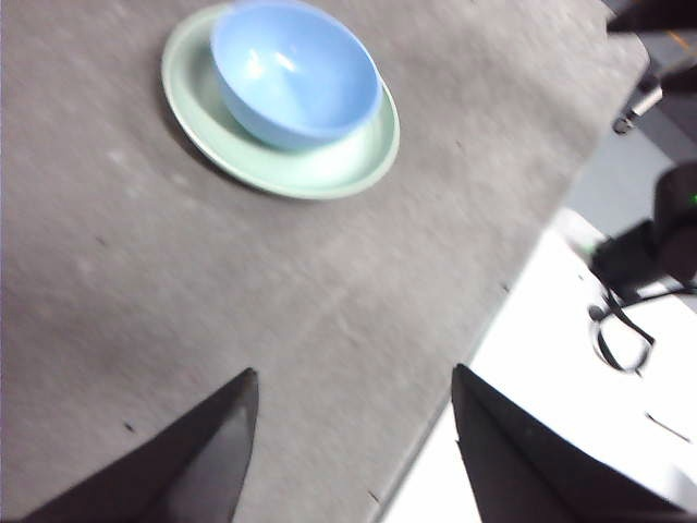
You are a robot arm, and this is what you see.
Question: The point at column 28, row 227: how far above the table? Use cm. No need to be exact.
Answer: 0 cm.

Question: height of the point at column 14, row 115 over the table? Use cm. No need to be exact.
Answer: 0 cm.

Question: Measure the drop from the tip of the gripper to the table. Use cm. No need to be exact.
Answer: 21 cm.

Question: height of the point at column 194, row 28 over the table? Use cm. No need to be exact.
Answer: 2 cm.

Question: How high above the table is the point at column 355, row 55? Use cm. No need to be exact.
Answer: 5 cm.

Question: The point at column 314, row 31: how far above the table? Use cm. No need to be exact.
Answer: 4 cm.

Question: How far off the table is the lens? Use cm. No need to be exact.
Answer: 32 cm.

